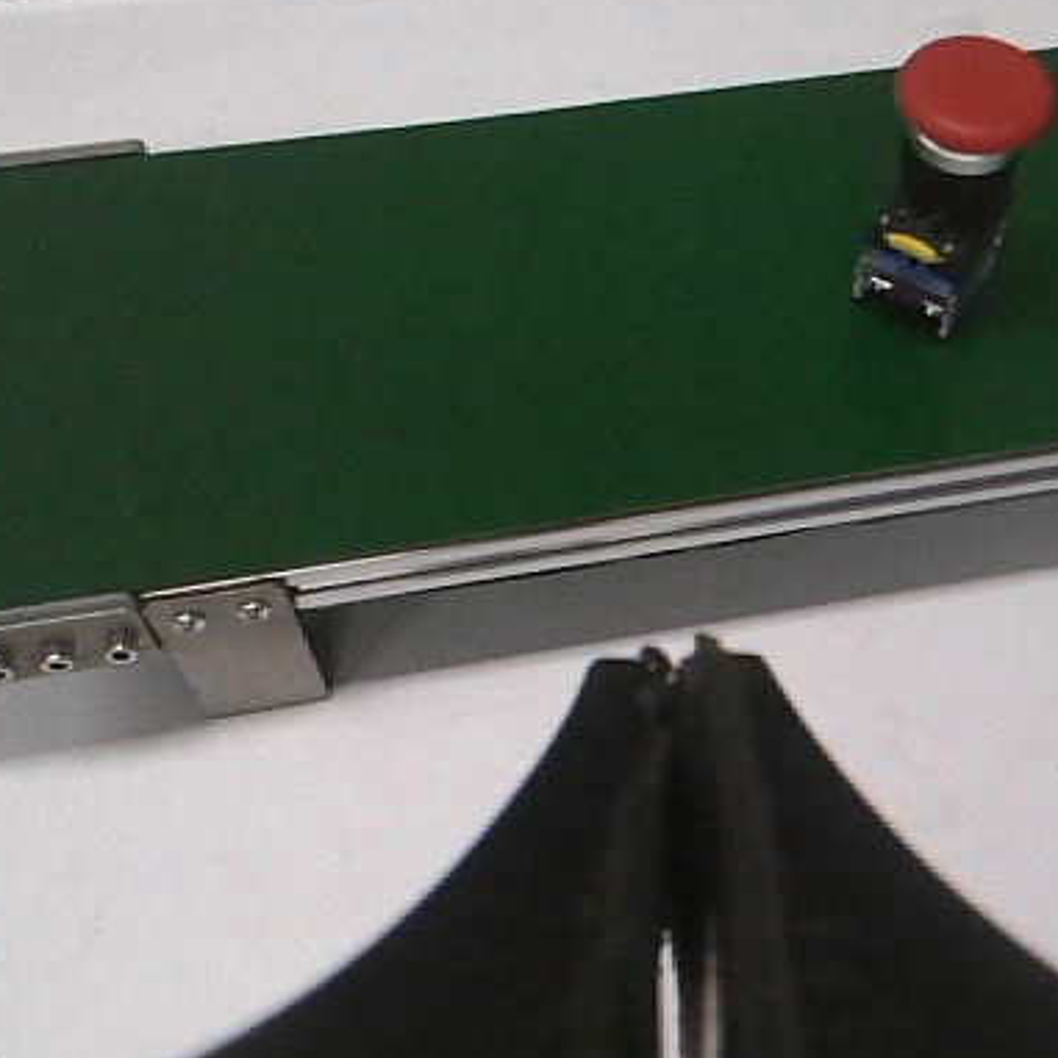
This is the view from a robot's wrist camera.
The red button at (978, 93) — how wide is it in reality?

0.037 m

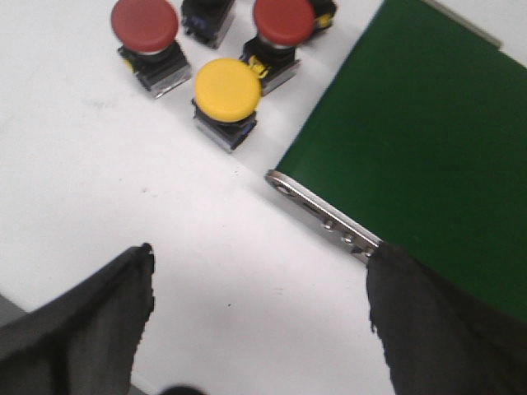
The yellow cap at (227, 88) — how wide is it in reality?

0.037 m

